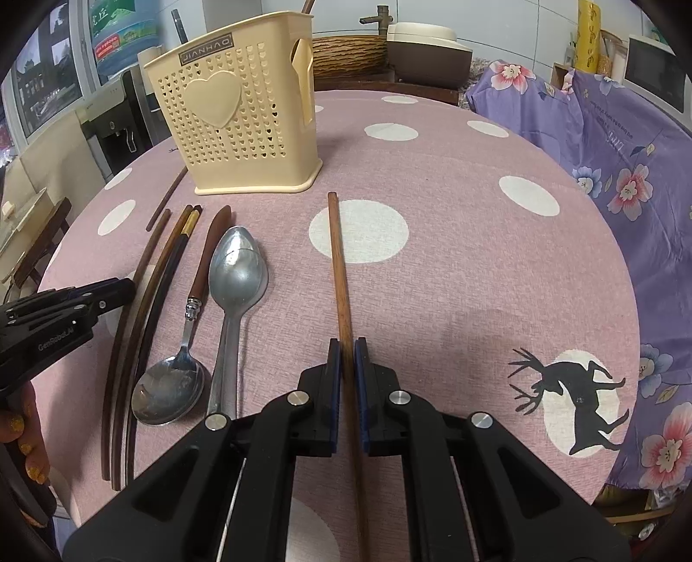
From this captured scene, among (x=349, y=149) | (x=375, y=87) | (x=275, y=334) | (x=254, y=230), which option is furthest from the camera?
(x=375, y=87)

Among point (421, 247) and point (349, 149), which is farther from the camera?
point (349, 149)

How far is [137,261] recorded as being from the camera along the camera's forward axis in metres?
0.184

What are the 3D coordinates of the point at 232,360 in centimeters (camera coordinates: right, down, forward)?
(-6.0, 4.3, 12.6)

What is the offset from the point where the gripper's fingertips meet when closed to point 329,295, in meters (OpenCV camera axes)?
(-0.011, -0.027, 0.024)

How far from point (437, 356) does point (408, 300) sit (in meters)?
0.037

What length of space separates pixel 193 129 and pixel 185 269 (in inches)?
4.99

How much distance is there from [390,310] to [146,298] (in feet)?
0.561

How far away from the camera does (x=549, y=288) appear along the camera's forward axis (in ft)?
0.475

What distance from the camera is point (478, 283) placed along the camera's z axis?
0.152m

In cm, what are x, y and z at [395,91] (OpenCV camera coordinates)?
(12.9, -50.4, 57.6)

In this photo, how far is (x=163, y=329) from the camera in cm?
14.2

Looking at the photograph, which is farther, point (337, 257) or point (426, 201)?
point (426, 201)

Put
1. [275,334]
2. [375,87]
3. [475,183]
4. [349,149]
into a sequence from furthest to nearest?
[375,87] > [349,149] > [475,183] > [275,334]

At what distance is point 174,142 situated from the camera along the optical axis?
39.3 centimetres

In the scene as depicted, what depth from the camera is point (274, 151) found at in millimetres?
194

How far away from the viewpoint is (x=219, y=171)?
0.707 feet

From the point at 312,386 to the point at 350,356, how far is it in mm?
44

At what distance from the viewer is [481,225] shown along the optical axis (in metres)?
0.185

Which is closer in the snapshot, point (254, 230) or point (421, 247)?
point (421, 247)

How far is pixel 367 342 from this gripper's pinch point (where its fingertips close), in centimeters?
1.1

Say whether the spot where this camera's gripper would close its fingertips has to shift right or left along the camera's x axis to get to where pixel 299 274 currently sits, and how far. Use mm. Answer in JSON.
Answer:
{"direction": "left", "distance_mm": 30}

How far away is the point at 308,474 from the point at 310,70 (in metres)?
0.272

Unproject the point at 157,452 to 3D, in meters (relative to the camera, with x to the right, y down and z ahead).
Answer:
(-0.102, 0.094, 0.093)

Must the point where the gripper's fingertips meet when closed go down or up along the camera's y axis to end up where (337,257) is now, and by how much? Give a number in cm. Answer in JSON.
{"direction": "up", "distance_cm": 5.0}

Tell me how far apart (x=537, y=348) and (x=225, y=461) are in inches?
6.19

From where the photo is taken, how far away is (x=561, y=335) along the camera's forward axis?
0.402 feet
